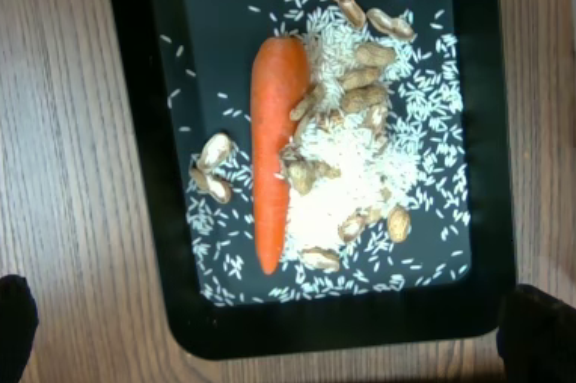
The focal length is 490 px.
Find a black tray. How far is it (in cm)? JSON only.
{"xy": [445, 311], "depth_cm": 29.0}
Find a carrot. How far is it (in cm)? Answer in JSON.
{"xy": [282, 68], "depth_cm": 25.4}
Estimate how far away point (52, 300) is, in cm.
31.3
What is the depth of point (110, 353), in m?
0.317
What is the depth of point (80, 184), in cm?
30.0
